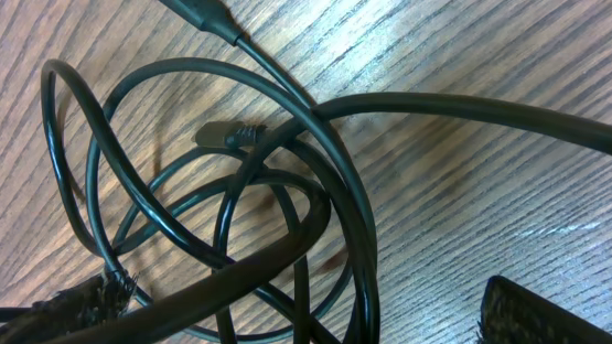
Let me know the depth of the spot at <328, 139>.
0.125 metres
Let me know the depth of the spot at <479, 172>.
0.126 metres
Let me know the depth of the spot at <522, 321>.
0.079 metres
